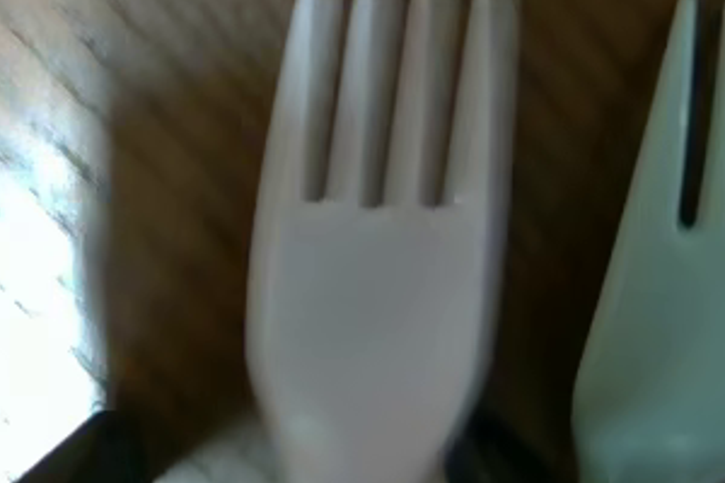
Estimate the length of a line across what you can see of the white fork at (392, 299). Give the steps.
Actual size ≈ 2.5 cm
Endpoints: (251, 287), (491, 308)
Size in the image = √((491 − 251)² + (308 − 287)²) = 241 px
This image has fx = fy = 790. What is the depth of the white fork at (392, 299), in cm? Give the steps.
Depth = focal length × actual size ÷ size in the image = 790 × 2.5 ÷ 241 = 8.2 cm
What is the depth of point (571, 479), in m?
0.095
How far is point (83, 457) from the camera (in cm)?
8.0
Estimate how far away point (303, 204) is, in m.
0.081
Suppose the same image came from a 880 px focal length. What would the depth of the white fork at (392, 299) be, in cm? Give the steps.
Depth = focal length × actual size ÷ size in the image = 880 × 2.5 ÷ 241 = 9.1 cm
